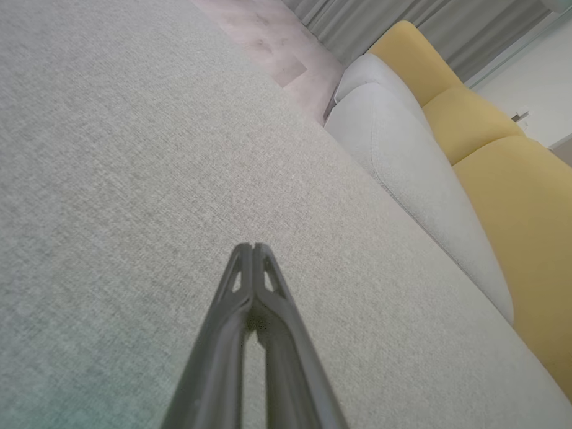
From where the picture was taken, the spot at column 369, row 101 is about 45 in away.
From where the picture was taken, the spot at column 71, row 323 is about 4 in away.
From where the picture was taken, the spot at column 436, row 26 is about 119 in away.
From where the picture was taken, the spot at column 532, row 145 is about 53 in away.
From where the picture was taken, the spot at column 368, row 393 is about 7 in away.
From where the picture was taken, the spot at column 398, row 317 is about 9 in away.
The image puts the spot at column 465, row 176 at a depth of 57 in.
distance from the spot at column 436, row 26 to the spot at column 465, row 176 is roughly 91 in
